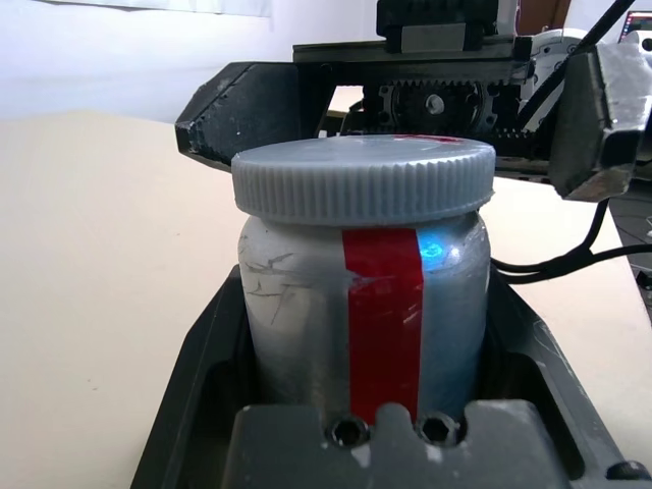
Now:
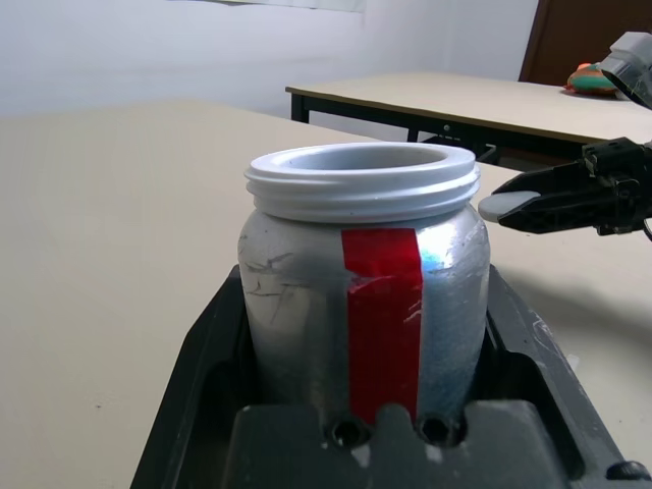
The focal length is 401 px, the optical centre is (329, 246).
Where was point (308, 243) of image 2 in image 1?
moved
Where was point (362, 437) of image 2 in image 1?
on the gripper
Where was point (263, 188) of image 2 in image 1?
moved
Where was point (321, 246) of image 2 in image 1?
moved
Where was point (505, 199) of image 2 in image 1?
hidden
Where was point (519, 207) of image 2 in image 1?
hidden
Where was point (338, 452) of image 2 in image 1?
on the gripper
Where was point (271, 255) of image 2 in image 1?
moved
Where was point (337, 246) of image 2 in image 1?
moved
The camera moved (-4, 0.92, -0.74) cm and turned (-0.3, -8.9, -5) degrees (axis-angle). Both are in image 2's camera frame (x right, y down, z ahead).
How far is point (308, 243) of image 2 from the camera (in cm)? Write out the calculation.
Same point in image 1: it moved, so can't triangulate
Depth by eye ≈ 7.4 cm
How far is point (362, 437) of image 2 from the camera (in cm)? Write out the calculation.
Same point in image 1: it moves with the camera, so can't triangulate
Depth by eye ≈ 6.1 cm
